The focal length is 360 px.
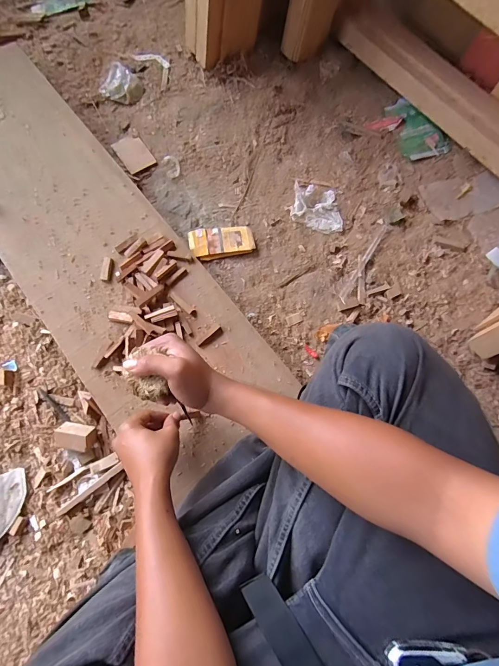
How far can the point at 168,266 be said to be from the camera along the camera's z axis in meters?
0.639

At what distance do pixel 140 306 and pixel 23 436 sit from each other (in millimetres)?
298

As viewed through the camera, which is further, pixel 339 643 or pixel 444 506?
pixel 339 643

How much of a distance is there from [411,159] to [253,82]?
1.290 feet

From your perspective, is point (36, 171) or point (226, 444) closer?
point (226, 444)

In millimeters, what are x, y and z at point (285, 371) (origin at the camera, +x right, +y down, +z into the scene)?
(61, 64, 599)

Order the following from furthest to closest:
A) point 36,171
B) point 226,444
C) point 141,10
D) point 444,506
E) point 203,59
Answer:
point 141,10 → point 203,59 → point 36,171 → point 226,444 → point 444,506

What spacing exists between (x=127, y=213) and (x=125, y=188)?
5.7cm

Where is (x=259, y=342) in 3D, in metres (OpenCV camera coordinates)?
(0.017, 0.016, 0.616)

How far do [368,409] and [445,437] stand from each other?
0.259 feet

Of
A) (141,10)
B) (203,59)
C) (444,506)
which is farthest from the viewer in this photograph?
(141,10)

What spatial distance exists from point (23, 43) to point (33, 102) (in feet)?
0.849

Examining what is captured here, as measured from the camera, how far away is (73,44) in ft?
2.815

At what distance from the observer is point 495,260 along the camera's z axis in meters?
0.702

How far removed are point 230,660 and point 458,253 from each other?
2.397 feet

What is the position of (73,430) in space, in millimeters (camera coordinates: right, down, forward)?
(-287, 158, 585)

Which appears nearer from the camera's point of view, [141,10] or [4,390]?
[4,390]

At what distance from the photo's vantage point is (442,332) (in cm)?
67.3

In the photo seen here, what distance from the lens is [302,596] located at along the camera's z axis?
0.363 meters

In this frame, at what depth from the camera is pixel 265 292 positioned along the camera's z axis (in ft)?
2.222

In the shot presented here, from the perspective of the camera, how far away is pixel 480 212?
0.738 metres

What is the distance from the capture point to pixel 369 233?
72.3 cm

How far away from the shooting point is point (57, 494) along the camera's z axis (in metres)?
0.587
